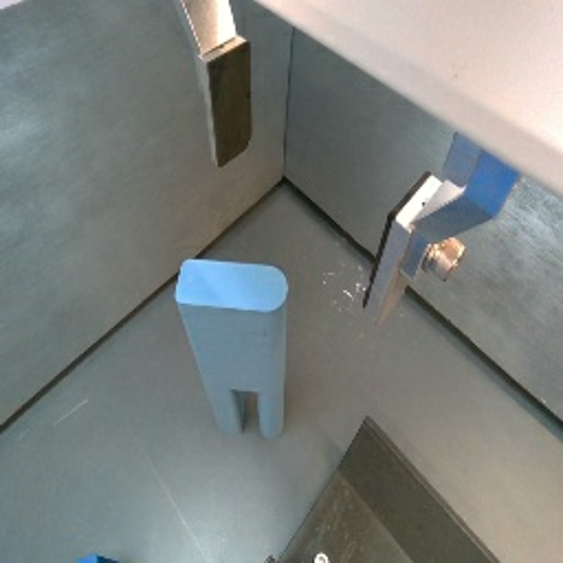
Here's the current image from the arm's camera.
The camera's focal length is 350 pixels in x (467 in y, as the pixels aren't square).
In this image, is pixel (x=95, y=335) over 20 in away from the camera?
nope

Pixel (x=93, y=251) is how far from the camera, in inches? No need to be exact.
12

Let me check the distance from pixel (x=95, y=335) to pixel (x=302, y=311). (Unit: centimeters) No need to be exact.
19

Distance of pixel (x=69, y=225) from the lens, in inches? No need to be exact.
12

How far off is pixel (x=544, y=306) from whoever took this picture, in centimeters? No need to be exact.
28

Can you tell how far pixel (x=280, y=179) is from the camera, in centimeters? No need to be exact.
42

